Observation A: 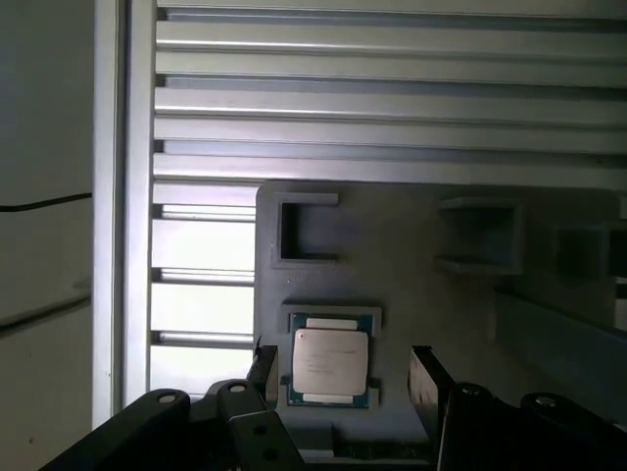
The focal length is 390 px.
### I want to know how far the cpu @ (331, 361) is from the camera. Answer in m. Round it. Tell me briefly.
0.22 m or so.

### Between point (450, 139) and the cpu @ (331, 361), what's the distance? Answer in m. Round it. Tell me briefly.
0.15 m

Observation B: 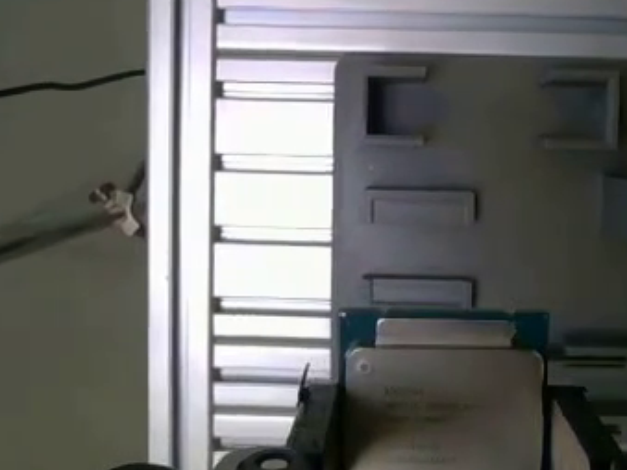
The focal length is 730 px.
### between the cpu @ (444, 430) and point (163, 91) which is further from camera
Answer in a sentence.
Point (163, 91) is the farther one.

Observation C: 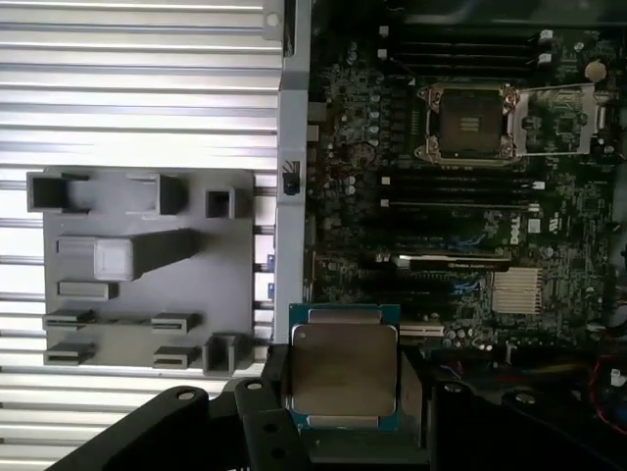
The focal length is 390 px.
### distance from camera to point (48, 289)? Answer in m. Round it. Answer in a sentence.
It's roughly 0.40 m from the lens.

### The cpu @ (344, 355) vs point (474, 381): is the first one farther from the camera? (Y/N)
N

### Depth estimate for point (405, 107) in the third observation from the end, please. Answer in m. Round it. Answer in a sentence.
The camera is 0.23 m from point (405, 107) in the third observation from the end.

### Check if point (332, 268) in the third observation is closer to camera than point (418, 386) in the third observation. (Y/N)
N

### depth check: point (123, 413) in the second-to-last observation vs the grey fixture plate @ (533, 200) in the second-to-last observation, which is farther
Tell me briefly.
Probably point (123, 413) in the second-to-last observation.

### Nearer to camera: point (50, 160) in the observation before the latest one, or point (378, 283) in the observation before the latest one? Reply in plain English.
Should be point (378, 283) in the observation before the latest one.

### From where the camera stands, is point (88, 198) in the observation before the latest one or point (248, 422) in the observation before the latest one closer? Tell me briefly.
point (248, 422) in the observation before the latest one

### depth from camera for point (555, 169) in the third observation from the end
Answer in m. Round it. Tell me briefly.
Estimated at 0.23 m.

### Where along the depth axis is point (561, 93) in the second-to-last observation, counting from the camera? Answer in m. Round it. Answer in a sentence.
I'd estimate 0.37 m.

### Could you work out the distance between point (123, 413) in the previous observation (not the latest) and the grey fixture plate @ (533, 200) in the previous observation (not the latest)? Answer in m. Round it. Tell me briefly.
About 1.11 m, straight-line.

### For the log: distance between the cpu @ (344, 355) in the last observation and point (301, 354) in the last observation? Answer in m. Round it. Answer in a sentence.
I'd say 0.02 m.

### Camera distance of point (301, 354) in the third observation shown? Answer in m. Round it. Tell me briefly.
Looks like 0.16 m.

